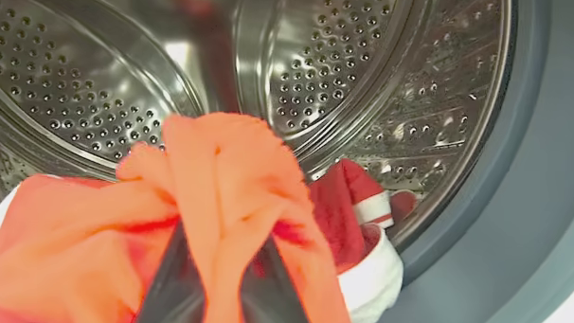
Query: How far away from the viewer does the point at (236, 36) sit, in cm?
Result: 46.5 cm.
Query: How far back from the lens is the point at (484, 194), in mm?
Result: Looks like 222 mm.
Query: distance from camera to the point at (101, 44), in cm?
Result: The camera is 44.5 cm from the point at (101, 44).
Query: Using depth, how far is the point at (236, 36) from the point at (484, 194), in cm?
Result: Around 31.6 cm.
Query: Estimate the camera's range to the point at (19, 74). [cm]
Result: Depth: 42.4 cm.
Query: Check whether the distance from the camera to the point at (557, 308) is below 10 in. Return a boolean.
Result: True
